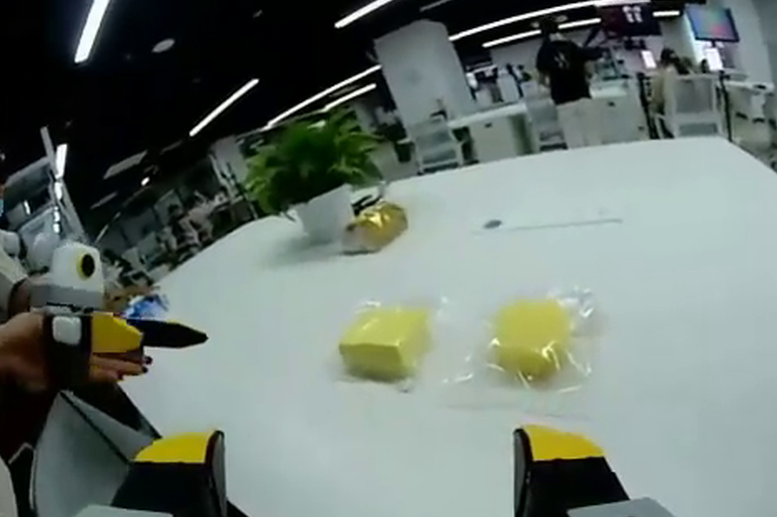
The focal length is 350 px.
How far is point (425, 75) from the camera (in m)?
4.68
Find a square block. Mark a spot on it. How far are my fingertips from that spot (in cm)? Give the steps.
Where the fingertips would meet: at (397, 424), depth ≈ 12.8 cm
Square block: at (383, 338), depth ≈ 37.2 cm
Ahead = object depth - fingertip depth = 37.2 - 12.8 = 24.4 cm
Right of the fingertips ≈ 0.5 cm
Down from the fingertips ≈ 0.6 cm
Total distance = √(ahead² + right² + down²) = √(24.4² + 0.5² + 0.6²) = 24.4 cm
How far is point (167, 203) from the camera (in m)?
5.11
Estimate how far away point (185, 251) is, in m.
5.07
